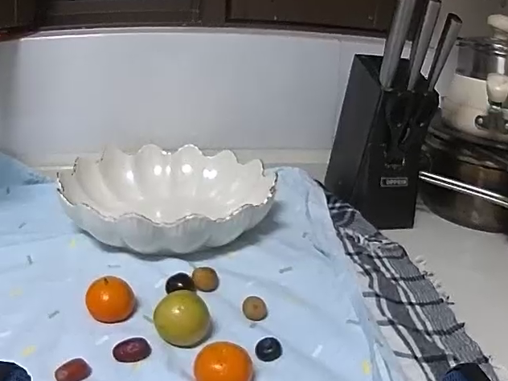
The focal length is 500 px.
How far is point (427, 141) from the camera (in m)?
0.70
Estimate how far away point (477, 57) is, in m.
0.64
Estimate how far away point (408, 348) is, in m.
0.42
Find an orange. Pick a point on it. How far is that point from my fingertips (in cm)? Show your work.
Where the fingertips would meet: pixel (240, 353), depth ≈ 12.9 cm
Orange: pixel (222, 366), depth ≈ 34.9 cm
Forward = object depth - fingertip depth = 34.9 - 12.9 = 22.0 cm
Right of the fingertips ≈ -1.1 cm
Down from the fingertips ≈ 7.2 cm
Straight-line distance = sqrt(forward^2 + right^2 + down^2) = sqrt(22.0^2 + (-1.1)^2 + 7.2^2) = 23.2 cm
